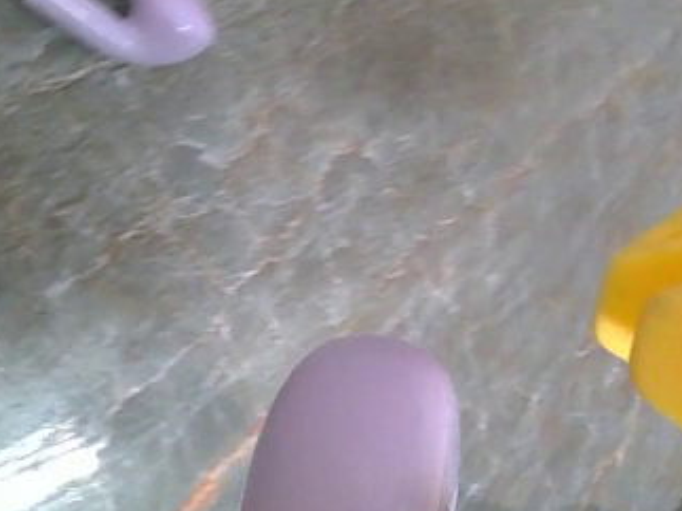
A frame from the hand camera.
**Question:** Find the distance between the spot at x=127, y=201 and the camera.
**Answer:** 5.7 in.

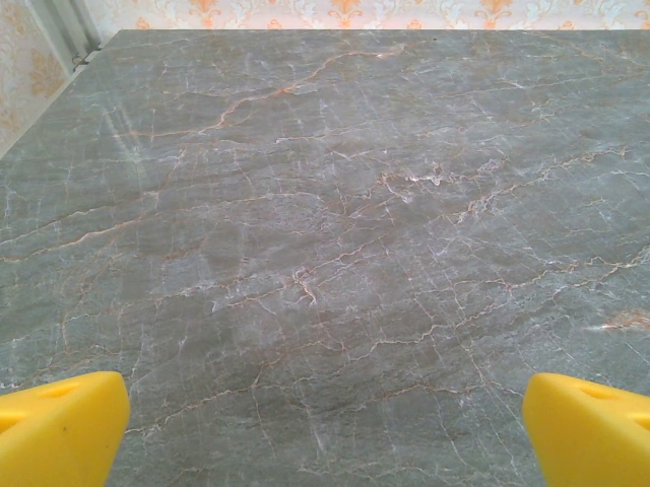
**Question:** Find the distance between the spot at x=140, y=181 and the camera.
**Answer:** 10.2 in.

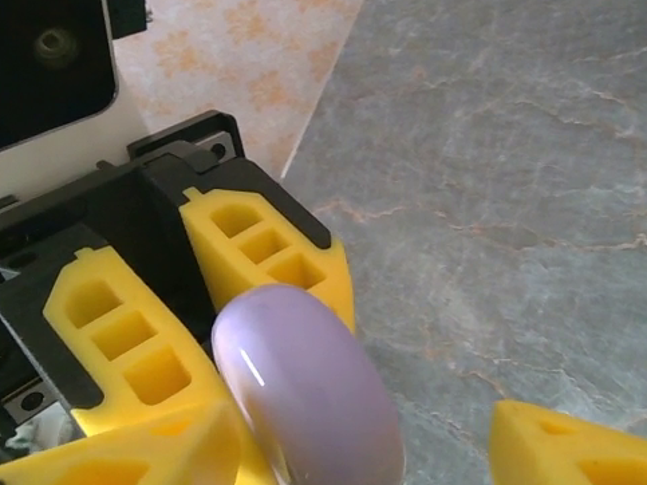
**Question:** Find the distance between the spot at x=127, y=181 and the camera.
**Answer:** 5.6 in.

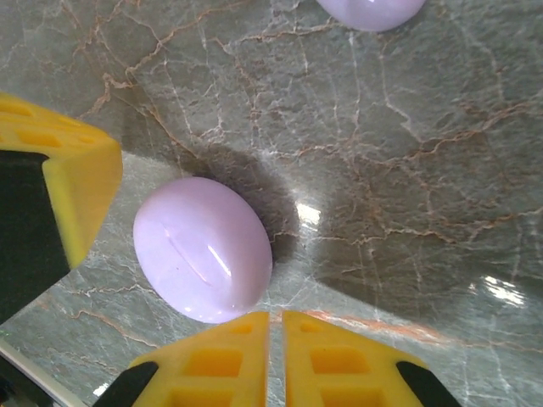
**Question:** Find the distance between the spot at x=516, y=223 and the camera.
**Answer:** 2.9 in.

